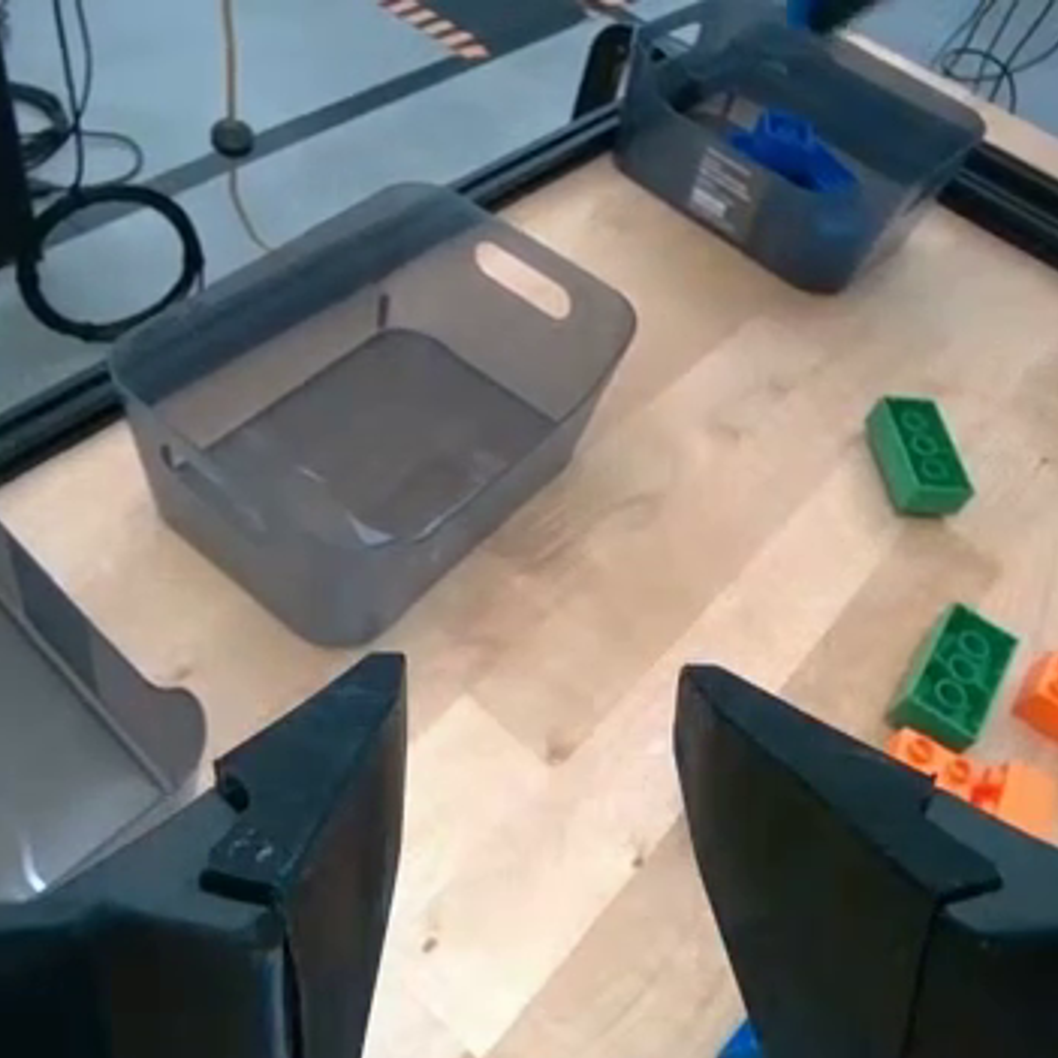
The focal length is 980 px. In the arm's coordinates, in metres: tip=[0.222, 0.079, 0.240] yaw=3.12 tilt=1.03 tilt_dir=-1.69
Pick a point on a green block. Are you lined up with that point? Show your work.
Green block: at (926, 483)
Where the gripper would land if it went straight down: below the picture
Gap right in the picture ≈ 0.264 m
Gap up in the picture ≈ 0.278 m
Picture right, in the arm's axes = (cos(yaw), sin(yaw)) = (cos(3.12), sin(3.12)) = (-1.000, 0.022)
Picture up, in the arm's axes = (-sin(yaw), cos(yaw)) = (-0.022, -1.000)
Move = gap right * picture right + gap up * picture up = 0.264 * (-1.000, 0.022) + 0.278 * (-0.022, -1.000) = (-0.270, -0.272) m
Goal = tip + move = (0.222, 0.079) + (-0.270, -0.272) = (-0.048, -0.193) m
Distance to move = sqrt((-0.270)^2 + (-0.272)^2) = 0.383 m
Lined up (within 0.02 m)? 0.383 >= 0.02, so no
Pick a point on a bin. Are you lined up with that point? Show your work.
Bin: at (366, 390)
Where the gripper would land if it went straight down: below the picture
Gap right in the picture ≈ -0.017 m
Gap up in the picture ≈ 0.314 m
Picture right, in the arm's axes = (cos(yaw), sin(yaw)) = (cos(3.12), sin(3.12)) = (-1.000, 0.022)
Picture up, in the arm's axes = (-sin(yaw), cos(yaw)) = (-0.022, -1.000)
Move = gap right * picture right + gap up * picture up = -0.017 * (-1.000, 0.022) + 0.314 * (-0.022, -1.000) = (0.010, -0.314) m
Goal = tip + move = (0.222, 0.079) + (0.010, -0.314) = (0.232, -0.235) m
Distance to move = sqrt(0.010^2 + (-0.314)^2) = 0.314 m
Lined up (within 0.02 m)? 0.314 >= 0.02, so no
